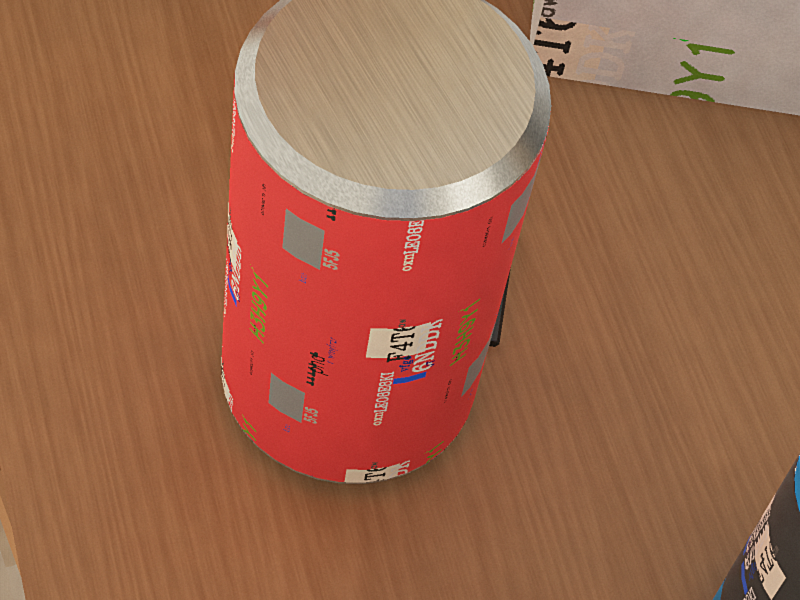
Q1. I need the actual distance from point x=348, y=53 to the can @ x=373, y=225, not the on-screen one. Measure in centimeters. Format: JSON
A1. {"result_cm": 3.9}

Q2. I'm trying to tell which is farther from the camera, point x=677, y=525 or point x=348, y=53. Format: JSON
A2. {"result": "point x=677, y=525"}

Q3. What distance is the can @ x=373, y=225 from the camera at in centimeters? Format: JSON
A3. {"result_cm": 36.7}

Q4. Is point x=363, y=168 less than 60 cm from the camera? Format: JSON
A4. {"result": true}

